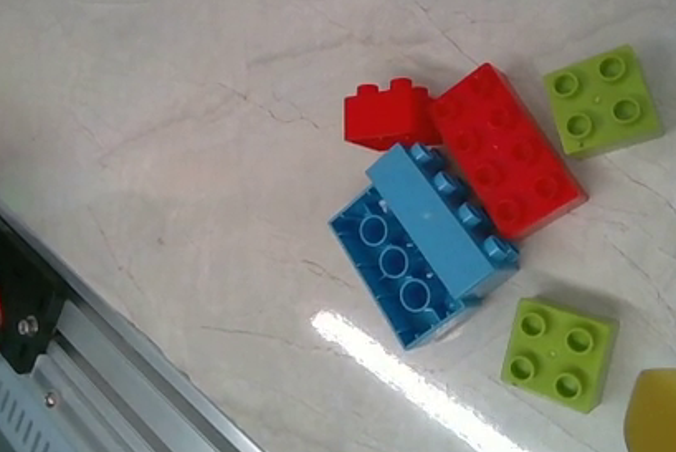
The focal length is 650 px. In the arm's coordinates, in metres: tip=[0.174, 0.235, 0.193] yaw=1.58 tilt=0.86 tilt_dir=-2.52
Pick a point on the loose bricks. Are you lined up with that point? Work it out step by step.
Loose bricks: pixel (481, 159)
Spot straight below the gripper: (563, 339)
Error right in the picture ≈ -0.024 m
Error up in the picture ≈ 0.067 m
Picture right, in the arm's axes = (cos(yaw), sin(yaw)) = (cos(1.58), sin(1.58)) = (-0.009, 1.000)
Picture up, in the arm's axes = (-sin(yaw), cos(yaw)) = (-1.000, -0.009)
Move = error right × picture right + error up × picture up = -0.024 × (-0.009, 1.000) + 0.067 × (-1.000, -0.009) = (-0.067, -0.025) m
Goal = tip + move = (0.174, 0.235) + (-0.067, -0.025) = (0.107, 0.210) m
Distance to move = √((-0.067)² + (-0.025)²) = 0.072 m
Lined up (within 0.02 m)? 0.072 ≥ 0.02, so no
